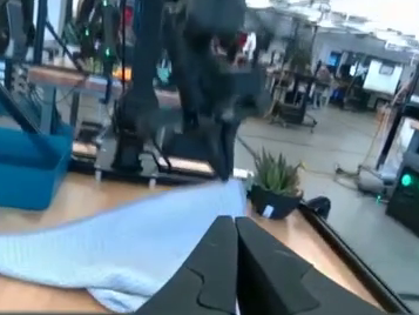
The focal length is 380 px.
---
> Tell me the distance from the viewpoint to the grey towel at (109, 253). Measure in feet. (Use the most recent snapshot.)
Approx. 1.5 feet
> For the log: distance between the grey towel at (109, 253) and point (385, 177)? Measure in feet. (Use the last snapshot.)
Approx. 13.9 feet
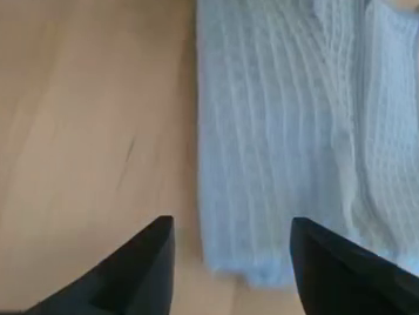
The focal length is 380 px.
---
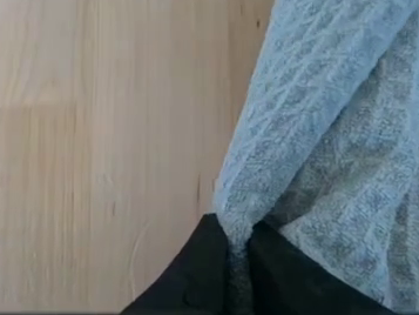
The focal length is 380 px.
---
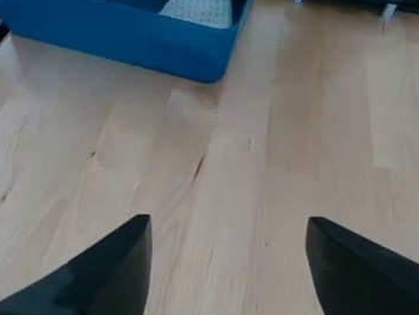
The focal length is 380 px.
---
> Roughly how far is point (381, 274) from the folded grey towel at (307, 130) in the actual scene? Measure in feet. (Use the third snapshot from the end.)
Approx. 0.4 feet
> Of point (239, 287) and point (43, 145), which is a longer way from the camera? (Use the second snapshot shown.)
Point (239, 287)
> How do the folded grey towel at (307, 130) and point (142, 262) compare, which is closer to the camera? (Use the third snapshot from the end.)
Point (142, 262)
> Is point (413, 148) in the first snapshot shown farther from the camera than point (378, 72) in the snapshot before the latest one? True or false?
True
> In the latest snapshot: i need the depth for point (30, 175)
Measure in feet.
Approx. 1.0 feet
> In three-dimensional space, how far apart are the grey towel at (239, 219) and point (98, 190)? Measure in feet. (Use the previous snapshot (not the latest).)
Approx. 0.2 feet
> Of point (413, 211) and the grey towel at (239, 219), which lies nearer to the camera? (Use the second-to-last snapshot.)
The grey towel at (239, 219)
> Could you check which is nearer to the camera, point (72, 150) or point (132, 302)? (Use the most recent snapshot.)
Point (132, 302)
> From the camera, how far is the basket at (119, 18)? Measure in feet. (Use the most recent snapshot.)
Approx. 1.1 feet
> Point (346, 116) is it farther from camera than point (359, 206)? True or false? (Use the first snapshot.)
True
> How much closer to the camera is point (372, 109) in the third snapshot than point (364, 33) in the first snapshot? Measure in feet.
15.3 feet
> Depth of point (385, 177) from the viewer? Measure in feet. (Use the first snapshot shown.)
Approx. 13.8 feet
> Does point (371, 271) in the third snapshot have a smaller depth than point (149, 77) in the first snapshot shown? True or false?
True
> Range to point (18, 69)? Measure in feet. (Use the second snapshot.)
Approx. 0.4 feet
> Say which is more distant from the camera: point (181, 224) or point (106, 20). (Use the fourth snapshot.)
Point (106, 20)
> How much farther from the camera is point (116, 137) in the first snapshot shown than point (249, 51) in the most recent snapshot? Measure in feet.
1.1 feet
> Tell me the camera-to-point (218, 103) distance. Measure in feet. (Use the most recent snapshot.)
Approx. 1.2 feet
